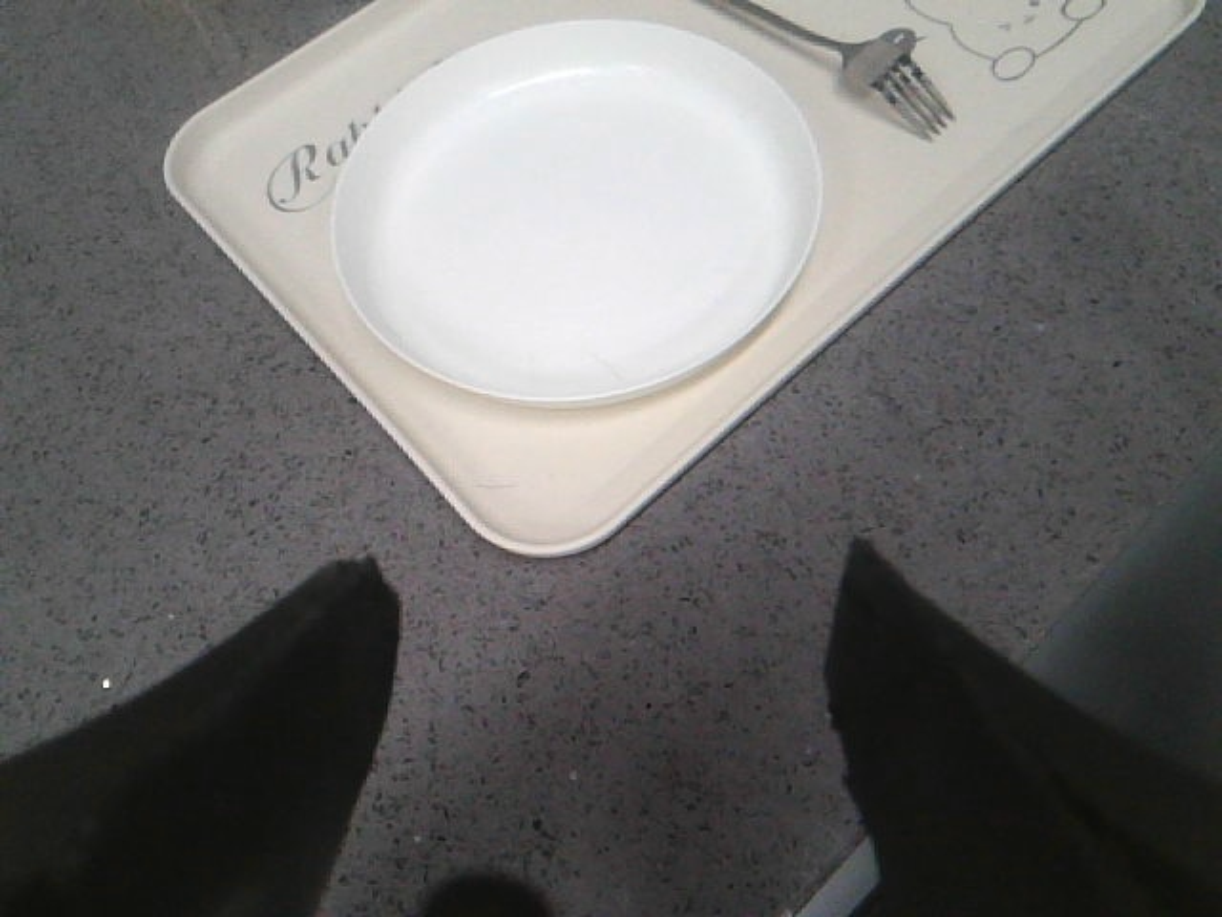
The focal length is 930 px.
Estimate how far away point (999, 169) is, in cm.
36.0
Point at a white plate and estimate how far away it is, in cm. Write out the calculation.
Pixel: (579, 209)
Edge pixels: (335, 247), (819, 178)
Span in pixels = √((819 − 335)² + (247 − 178)²) = 489 px
Actual span ≈ 18.3 cm
Depth = focal length × actual span ÷ span in pixels = 930 × 18.3 ÷ 489 = 34.8 cm
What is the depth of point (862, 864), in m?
0.25
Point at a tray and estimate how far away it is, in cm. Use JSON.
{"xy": [545, 478], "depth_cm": 31.6}
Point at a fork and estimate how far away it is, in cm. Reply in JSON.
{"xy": [881, 65], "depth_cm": 37.6}
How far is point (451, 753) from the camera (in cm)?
27.7
